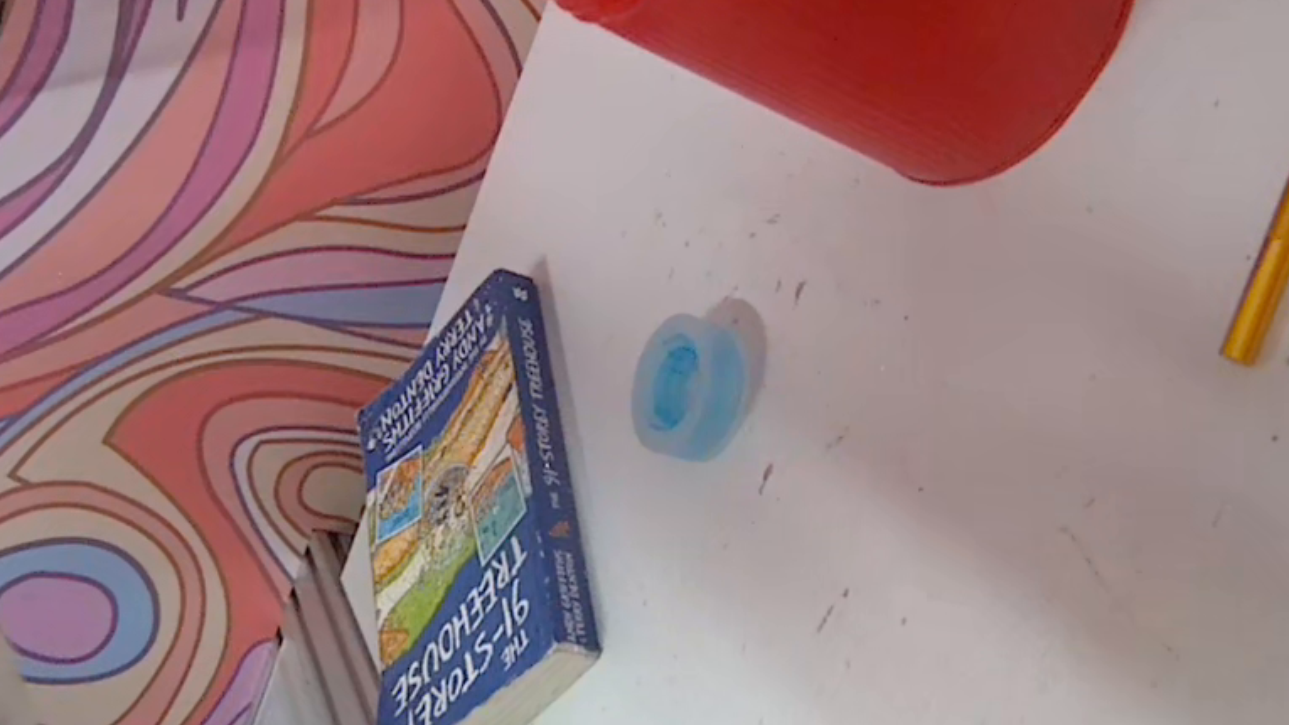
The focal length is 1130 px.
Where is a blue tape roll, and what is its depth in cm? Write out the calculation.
Position in the image: (693, 390)
Edges: (682, 458), (704, 314)
Size in the image = sqrt((704 - 682)^2 + (458 - 314)^2) = 146 px
True size ≈ 5.2 cm
Distance from the camera = focal length * true size / size in the image = 1130 * 5.2 / 146 = 40.2 cm
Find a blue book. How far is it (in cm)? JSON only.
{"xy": [476, 525], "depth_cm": 52.2}
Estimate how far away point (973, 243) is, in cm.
35.1
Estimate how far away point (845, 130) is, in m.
0.335
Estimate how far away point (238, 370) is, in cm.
70.8
